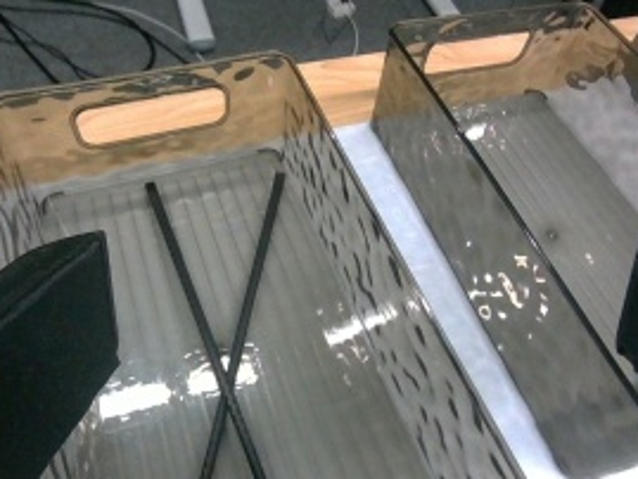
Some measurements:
Please compute the straight-line distance between the surface at [342, 470] and the surface at [570, 20].
approx. 12.8in
depth from camera for the surface at [603, 162]
approx. 14.4in
In terms of depth, which comes first from the camera: the surface at [624, 58] or the surface at [342, 470]?
the surface at [342, 470]
what depth is the surface at [309, 5] at
approx. 59.6in
